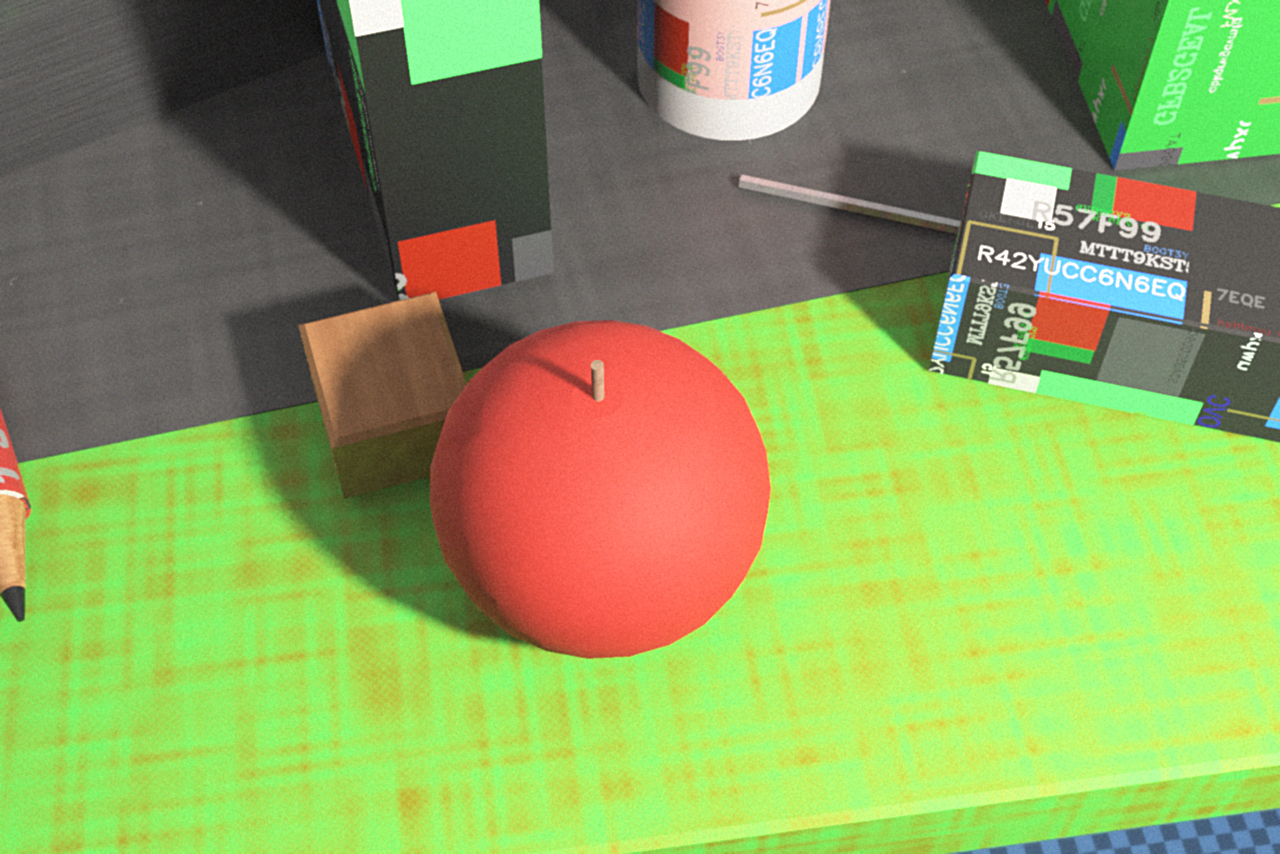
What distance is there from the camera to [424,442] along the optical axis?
0.403m

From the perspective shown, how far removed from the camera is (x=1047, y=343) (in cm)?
41.4

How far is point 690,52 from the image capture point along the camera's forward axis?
458 mm

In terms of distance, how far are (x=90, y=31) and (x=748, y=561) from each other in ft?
0.743

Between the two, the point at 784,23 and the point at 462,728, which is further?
the point at 784,23

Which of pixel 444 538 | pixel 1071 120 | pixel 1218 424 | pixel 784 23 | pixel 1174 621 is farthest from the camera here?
pixel 1071 120

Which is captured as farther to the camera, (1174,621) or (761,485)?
(1174,621)

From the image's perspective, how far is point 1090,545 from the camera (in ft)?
1.333

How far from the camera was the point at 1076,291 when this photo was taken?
40.2 cm

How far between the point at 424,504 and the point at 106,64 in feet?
0.502

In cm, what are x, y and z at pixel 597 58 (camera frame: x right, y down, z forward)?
(-1.2, -10.4, 49.9)

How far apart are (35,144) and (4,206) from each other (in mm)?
19

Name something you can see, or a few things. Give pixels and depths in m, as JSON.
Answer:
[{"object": "block", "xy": [383, 389], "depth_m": 0.401}]

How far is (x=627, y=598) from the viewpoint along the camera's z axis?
34.6cm

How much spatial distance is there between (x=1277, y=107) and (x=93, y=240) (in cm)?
31.2

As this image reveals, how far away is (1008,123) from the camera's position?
48.4 centimetres

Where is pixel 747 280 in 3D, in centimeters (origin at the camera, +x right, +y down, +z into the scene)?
(2.8, -3.8, 45.1)

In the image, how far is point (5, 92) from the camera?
0.452m
